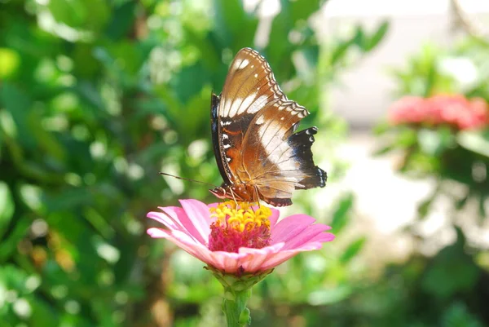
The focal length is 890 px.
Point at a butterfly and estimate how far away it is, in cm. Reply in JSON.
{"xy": [261, 136], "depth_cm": 28.2}
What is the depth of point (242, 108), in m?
0.28
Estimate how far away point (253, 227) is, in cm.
27.2
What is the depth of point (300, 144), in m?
0.28
